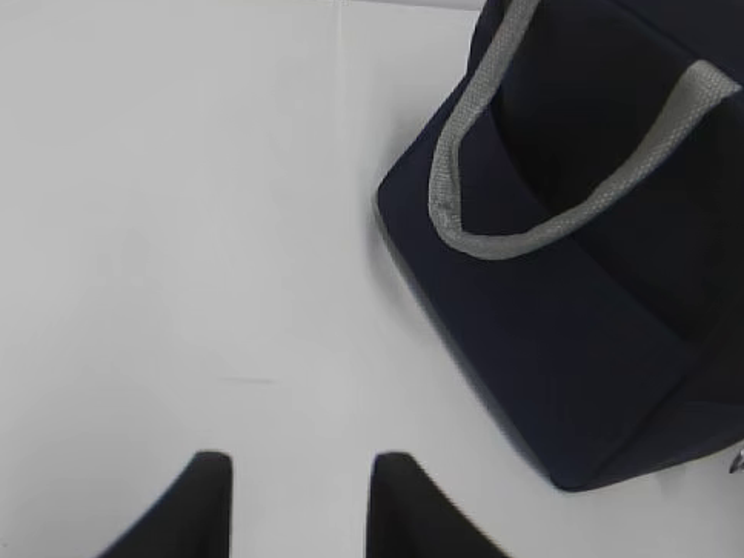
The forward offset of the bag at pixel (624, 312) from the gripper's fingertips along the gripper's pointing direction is 20.3cm.
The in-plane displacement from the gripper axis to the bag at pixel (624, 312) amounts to 13.8cm to the right and 3.8cm down.
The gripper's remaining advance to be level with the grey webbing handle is 18.2cm.
